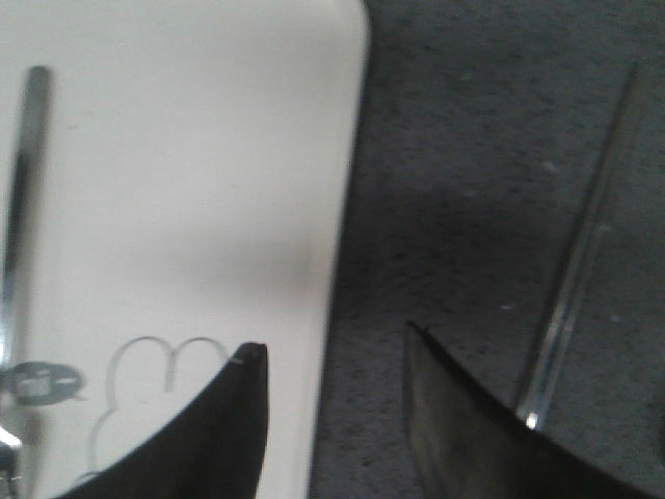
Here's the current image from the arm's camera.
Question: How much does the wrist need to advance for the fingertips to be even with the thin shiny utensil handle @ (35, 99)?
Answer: 11.5cm

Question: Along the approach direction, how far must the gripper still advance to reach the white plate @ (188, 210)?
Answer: 10.7cm

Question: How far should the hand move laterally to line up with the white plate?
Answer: Left: 6.3cm

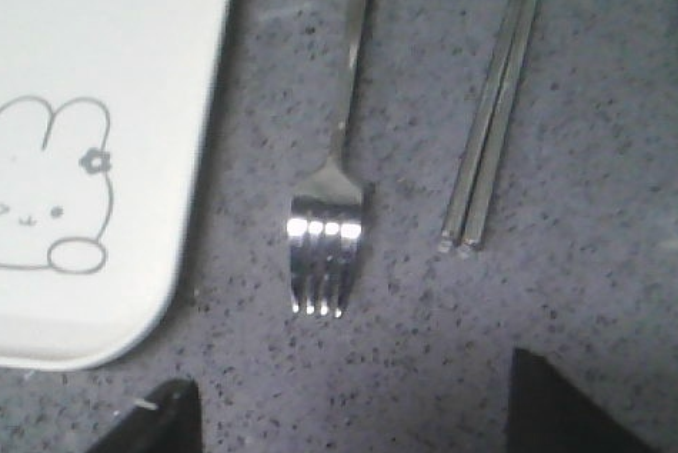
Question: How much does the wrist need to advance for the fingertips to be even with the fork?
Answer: 13.3cm

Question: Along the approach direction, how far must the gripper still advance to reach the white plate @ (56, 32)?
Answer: 19.4cm

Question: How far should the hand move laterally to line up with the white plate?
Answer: Left: 12.0cm

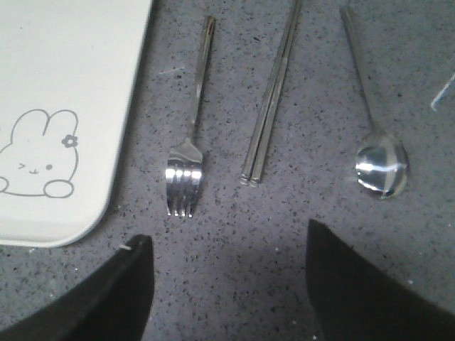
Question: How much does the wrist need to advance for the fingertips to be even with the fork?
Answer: 12.8cm

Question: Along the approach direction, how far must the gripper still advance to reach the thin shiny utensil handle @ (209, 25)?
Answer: 23.5cm

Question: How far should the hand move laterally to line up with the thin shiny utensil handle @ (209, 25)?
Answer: Left: 1.9cm

